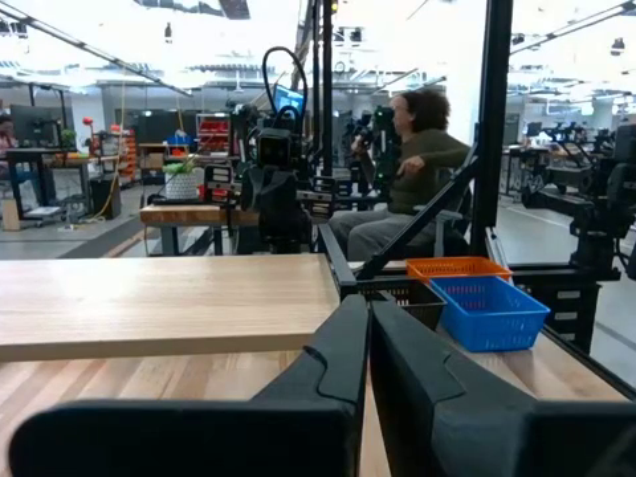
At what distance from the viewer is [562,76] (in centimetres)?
426.6

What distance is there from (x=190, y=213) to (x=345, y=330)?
1787 millimetres

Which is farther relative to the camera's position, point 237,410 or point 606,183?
point 606,183

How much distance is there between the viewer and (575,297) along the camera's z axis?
0.79m

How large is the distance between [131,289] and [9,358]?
0.316ft

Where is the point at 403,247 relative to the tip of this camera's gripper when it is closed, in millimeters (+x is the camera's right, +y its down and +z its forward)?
(141, -4, 663)

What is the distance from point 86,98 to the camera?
4499mm

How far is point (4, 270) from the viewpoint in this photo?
1.290 feet

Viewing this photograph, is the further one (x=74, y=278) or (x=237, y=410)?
(x=74, y=278)

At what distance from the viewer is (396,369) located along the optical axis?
0.245ft

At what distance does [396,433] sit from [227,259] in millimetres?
376

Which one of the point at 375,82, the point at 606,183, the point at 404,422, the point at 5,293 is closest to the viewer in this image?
the point at 404,422

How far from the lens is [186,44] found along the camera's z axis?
432.3 centimetres

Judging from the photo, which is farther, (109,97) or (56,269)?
(109,97)

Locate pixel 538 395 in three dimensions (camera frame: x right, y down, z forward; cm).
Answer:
(23.4, 16.7, 44.2)

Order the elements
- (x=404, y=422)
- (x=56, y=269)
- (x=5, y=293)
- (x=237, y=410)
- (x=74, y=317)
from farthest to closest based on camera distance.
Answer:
(x=56, y=269)
(x=5, y=293)
(x=74, y=317)
(x=404, y=422)
(x=237, y=410)

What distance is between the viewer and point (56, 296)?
33.1 centimetres

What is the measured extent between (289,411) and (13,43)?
18.102 feet

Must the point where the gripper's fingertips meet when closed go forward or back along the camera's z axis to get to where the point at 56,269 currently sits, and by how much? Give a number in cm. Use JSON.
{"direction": "forward", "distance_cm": 29.1}

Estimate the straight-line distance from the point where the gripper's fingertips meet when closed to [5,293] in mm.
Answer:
344

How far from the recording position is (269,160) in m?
0.62

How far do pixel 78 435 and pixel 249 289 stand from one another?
1.036 ft

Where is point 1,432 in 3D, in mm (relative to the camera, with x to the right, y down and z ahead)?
(-305, 188, 421)

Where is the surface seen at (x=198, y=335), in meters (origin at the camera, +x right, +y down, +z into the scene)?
(-0.074, 0.060, 0.267)

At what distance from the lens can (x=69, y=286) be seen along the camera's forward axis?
350 mm

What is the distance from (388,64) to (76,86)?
319.3 cm

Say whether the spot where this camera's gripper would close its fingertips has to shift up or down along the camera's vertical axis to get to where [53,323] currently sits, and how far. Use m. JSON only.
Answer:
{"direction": "down", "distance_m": 0.036}
